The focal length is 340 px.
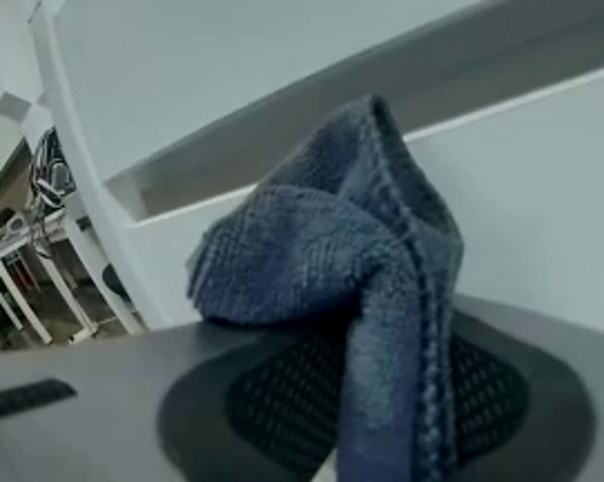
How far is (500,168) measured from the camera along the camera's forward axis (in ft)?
0.250

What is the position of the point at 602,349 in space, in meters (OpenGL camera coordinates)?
(0.063, -0.030, -0.059)

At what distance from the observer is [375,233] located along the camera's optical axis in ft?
0.273

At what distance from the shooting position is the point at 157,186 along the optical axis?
0.159m

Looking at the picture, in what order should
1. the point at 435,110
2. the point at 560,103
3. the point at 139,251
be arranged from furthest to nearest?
the point at 139,251, the point at 435,110, the point at 560,103

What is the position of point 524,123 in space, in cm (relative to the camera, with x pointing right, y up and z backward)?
(5.4, 2.6, -6.8)

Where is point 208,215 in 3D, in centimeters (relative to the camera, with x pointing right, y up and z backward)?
(-3.7, 0.9, -13.8)

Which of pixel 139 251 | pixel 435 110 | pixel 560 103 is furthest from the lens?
pixel 139 251

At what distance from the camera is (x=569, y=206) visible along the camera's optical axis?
2.82 inches

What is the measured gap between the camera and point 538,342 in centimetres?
6.9

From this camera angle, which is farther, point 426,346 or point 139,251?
point 139,251

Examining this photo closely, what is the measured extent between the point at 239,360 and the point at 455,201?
6.8 cm

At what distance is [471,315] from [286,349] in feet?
0.157

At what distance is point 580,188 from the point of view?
6.8 cm

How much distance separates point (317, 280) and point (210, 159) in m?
0.077

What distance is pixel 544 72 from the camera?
0.217 ft

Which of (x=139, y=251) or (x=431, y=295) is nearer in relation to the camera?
(x=431, y=295)

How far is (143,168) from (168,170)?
0.040 feet

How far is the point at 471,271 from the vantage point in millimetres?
94

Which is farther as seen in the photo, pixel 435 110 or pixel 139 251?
pixel 139 251

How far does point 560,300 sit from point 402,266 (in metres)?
0.055

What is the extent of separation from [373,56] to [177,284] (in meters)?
0.138

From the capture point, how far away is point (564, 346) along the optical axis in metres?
0.064
